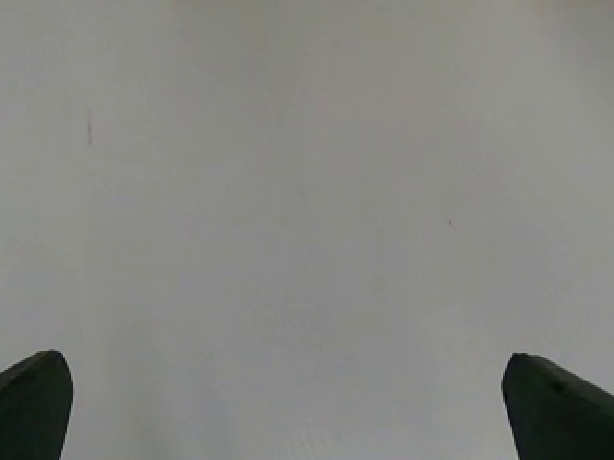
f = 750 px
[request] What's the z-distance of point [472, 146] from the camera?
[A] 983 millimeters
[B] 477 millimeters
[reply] [B]
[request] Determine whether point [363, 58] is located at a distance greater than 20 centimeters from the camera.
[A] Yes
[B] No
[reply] [A]
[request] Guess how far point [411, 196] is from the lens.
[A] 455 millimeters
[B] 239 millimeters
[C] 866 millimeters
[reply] [A]
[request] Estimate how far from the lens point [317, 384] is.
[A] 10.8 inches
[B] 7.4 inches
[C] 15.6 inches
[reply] [C]
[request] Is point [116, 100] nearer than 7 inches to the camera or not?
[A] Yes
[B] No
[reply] [B]
